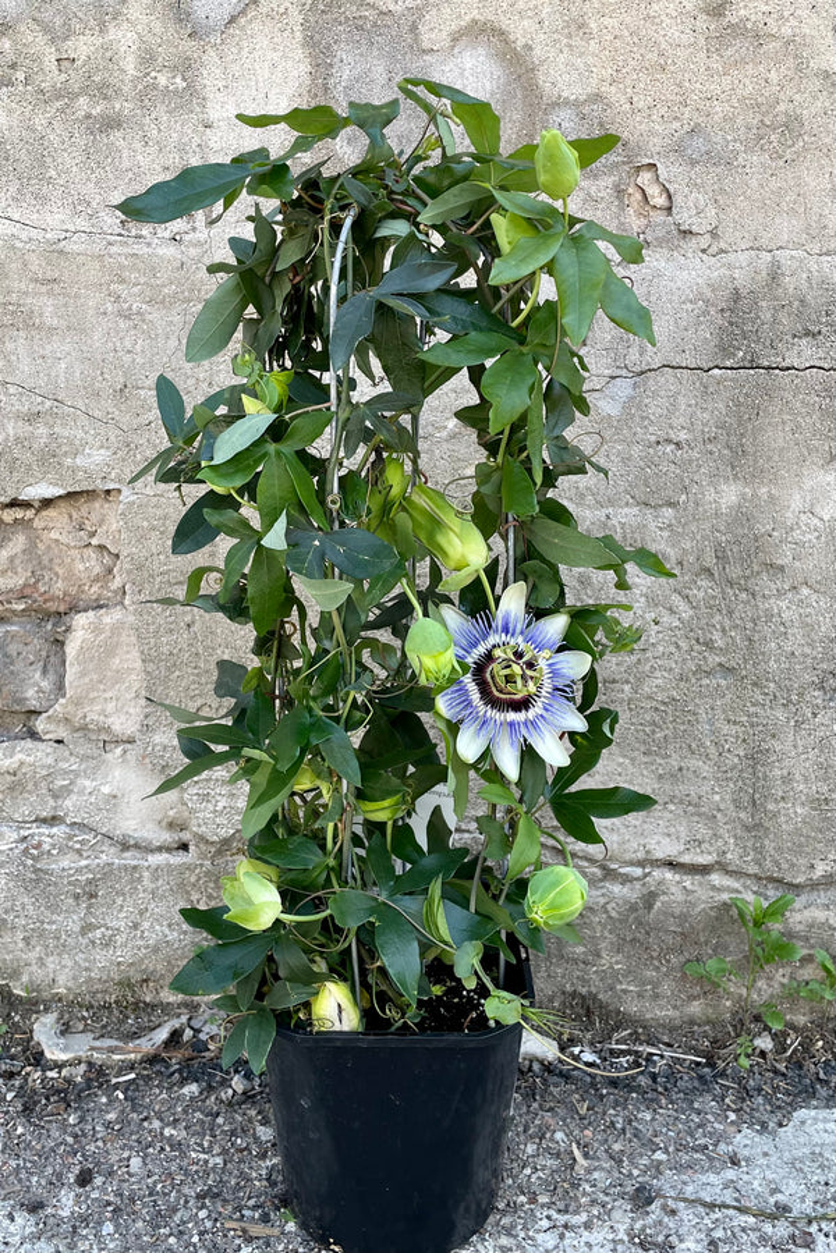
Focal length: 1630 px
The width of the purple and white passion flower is 0.09 metres.
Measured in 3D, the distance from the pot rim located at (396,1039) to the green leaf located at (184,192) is 0.44 metres.
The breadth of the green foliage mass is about 0.24 metres.
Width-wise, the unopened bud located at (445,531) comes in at 0.02 metres.
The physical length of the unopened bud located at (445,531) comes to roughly 0.05 metres.
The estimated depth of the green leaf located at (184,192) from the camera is 0.75 metres.
